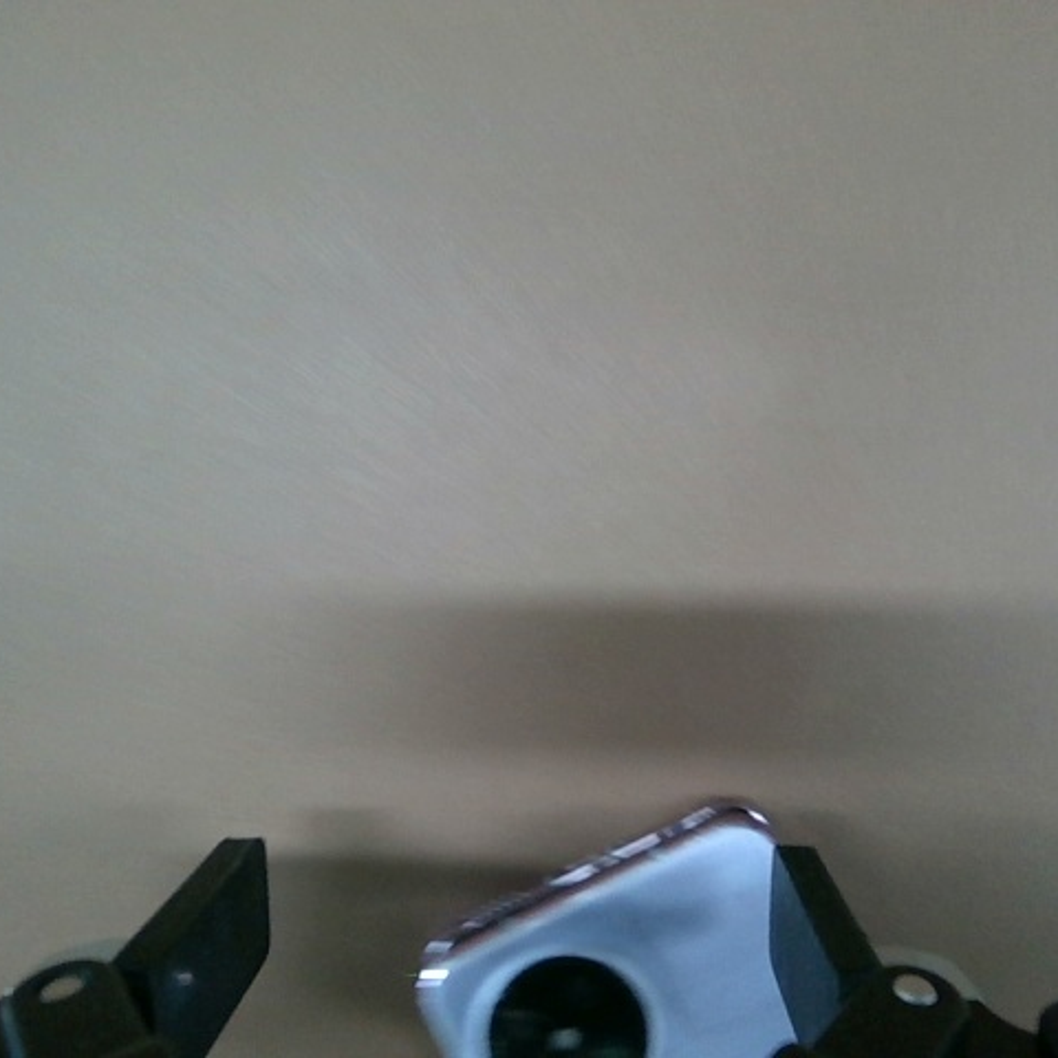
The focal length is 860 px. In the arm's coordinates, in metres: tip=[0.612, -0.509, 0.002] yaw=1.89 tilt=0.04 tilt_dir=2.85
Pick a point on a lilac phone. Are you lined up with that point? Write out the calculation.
Lilac phone: pixel (624, 948)
Spot straight below the gripper: (525, 828)
Error right in the image ≈ 0.020 m
Error up in the image ≈ -0.019 m
Image right, in the arm's axes = (cos(yaw), sin(yaw)) = (cos(1.89), sin(1.89)) = (-0.314, 0.949)
Image up, in the arm's axes = (-sin(yaw), cos(yaw)) = (-0.949, -0.314)
Move = error right × image right + error up × image up = 0.020 × (-0.314, 0.949) + (-0.019) × (-0.949, -0.314) = (0.012, 0.025) m
Target = tip + move = (0.612, -0.509) + (0.012, 0.025) = (0.624, -0.484) m
Distance to move = √(0.012² + 0.025²) = 0.028 m
Lined up (within 0.02 m)? 0.028 ≥ 0.02, so no
